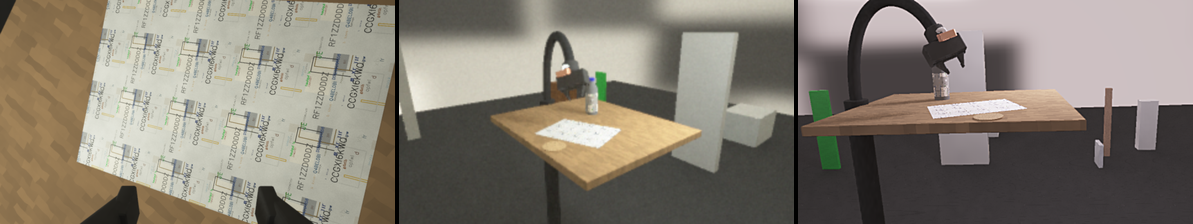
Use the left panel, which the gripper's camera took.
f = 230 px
**Question:** The surface at <95, 75> or the surface at <259, 50>, farther from camera?
**Answer:** surface at <95, 75>

**Question:** Where along the depth axis is the surface at <369, 19>, counting from the camera in mm? Roughly is fine. Digits only.
**Answer:** 194

**Question:** please estimate depth for the surface at <369, 60>
I need it in mm. Roughly is fine. Digits only.
**Answer:** 193

